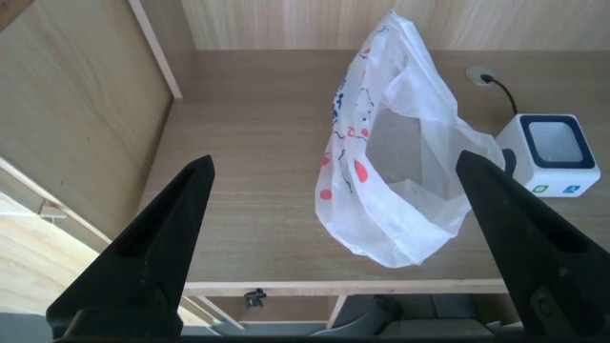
Kindly provide the distance between the bag at (399, 171) and the scanner at (553, 152). [inches] -> 8 inches
Which is nearest the camera out of the scanner at (553, 152) and pixel (496, 126)? -> The scanner at (553, 152)
between pixel (261, 69) and the bag at (399, 171) which is further from camera -> Pixel (261, 69)
